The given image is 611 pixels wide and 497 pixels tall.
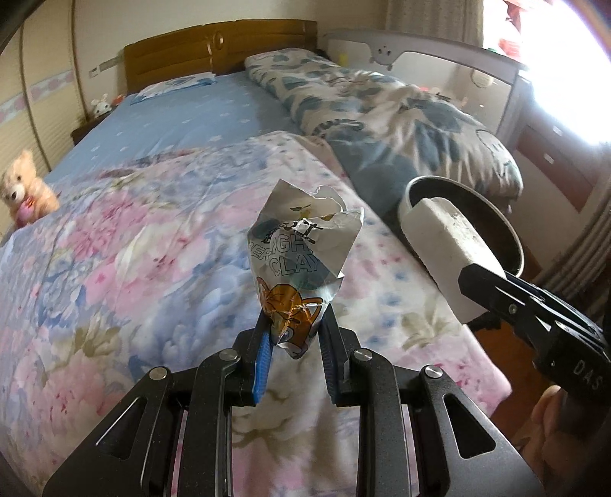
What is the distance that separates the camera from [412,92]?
588mm

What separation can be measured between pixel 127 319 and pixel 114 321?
16mm

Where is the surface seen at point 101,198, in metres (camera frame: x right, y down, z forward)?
(-0.325, -0.089, 0.293)

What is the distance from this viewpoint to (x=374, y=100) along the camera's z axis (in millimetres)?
531

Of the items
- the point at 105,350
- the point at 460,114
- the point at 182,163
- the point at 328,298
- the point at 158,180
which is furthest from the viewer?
the point at 460,114

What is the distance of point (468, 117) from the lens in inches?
17.84

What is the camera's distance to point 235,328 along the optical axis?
0.171 m

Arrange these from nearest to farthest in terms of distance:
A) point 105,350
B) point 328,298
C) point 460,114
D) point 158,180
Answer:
point 328,298 → point 105,350 → point 158,180 → point 460,114

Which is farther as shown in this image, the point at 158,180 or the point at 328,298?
the point at 158,180

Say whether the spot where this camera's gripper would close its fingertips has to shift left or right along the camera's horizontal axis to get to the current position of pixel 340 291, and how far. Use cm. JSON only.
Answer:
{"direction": "right", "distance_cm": 3.9}

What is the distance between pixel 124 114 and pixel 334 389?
1.675 metres

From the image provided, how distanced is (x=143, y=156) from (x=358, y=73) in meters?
1.013

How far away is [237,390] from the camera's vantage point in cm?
6.6

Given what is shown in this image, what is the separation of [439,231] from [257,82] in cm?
148.9

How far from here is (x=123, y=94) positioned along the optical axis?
1362mm

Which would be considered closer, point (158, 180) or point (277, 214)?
point (277, 214)

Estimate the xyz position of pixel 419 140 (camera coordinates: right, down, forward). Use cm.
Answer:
(23.7, -21.0, 36.7)

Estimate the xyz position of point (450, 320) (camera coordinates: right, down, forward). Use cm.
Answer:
(13.9, 6.2, 17.1)

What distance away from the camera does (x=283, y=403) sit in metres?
0.135

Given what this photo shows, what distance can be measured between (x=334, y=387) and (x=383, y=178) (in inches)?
13.24

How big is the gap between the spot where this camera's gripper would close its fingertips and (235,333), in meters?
0.064

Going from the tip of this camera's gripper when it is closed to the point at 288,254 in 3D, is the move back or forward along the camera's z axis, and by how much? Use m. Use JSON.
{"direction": "back", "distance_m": 0.035}

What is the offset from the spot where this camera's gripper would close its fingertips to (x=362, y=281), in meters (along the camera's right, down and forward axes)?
(0.060, -0.008, 0.070)

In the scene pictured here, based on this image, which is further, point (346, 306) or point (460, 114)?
point (460, 114)

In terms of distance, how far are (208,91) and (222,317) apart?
1475mm

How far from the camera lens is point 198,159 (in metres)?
0.349

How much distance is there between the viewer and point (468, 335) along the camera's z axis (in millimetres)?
161
